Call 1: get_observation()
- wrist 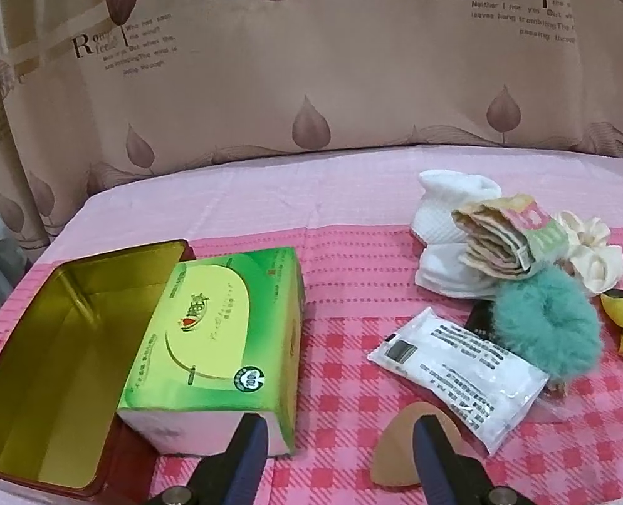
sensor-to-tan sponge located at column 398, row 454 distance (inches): 6.8
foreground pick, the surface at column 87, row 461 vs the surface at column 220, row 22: surface at column 87, row 461
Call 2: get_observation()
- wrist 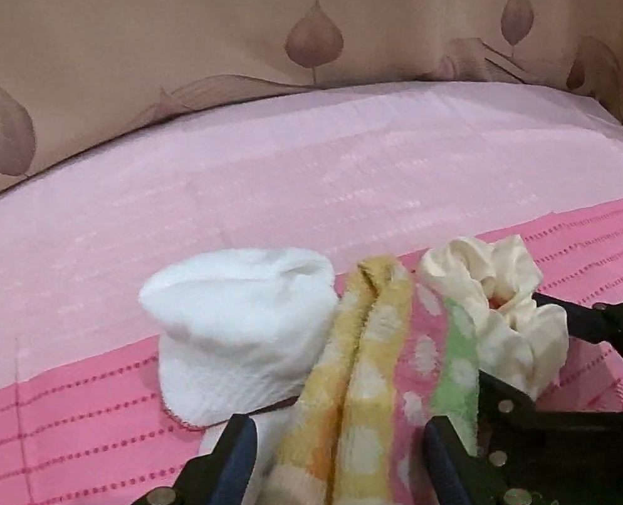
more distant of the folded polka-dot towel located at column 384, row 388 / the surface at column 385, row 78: surface at column 385, row 78
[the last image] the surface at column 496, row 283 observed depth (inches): 7.3
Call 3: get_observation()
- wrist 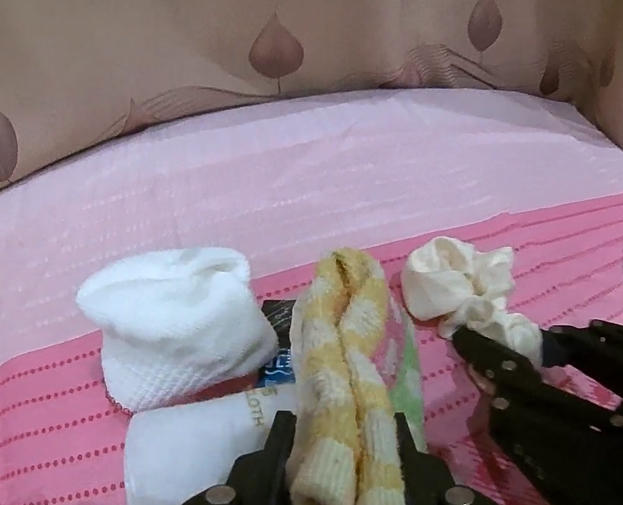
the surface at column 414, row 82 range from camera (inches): 16.0
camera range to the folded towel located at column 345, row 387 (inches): 3.9
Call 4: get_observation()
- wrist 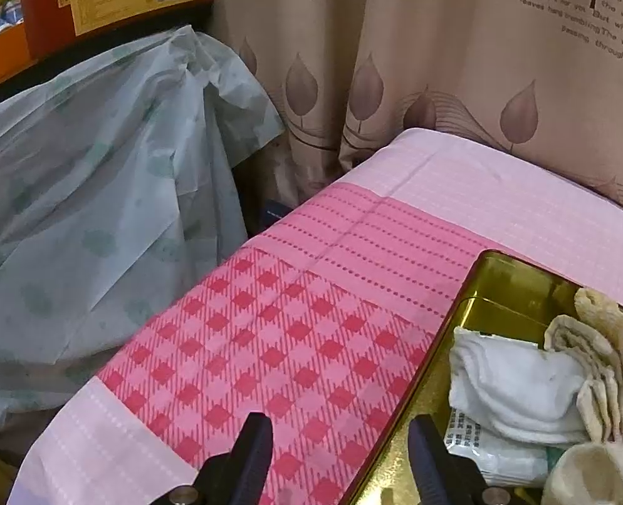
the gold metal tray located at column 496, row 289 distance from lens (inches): 9.8
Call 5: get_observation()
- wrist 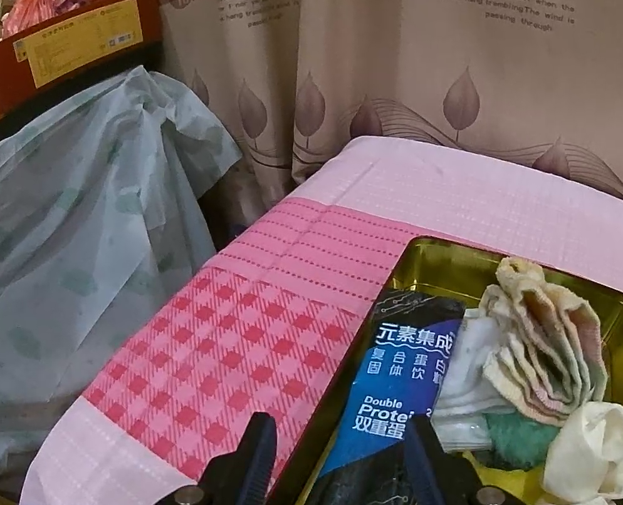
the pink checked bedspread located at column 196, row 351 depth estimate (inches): 10.4
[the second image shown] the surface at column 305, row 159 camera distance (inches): 11.3
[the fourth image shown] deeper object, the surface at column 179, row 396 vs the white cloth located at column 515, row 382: surface at column 179, row 396
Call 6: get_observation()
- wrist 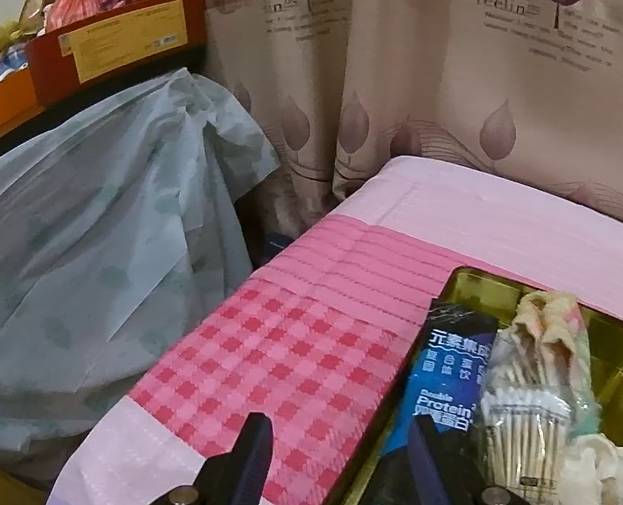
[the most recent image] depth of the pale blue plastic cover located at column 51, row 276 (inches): 21.8
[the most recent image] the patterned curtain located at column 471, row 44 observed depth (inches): 17.1
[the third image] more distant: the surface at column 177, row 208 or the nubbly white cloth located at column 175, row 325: surface at column 177, row 208
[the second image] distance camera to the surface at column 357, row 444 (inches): 4.0
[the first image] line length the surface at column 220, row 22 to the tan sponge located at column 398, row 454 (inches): 21.3
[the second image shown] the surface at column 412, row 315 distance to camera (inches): 5.5
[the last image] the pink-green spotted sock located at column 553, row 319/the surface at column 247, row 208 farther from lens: surface at column 247, row 208
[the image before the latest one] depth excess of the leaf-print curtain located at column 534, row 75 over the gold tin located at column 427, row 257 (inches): 4.4
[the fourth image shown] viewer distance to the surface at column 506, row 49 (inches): 15.6
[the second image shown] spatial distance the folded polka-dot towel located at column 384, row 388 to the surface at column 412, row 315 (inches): 1.4
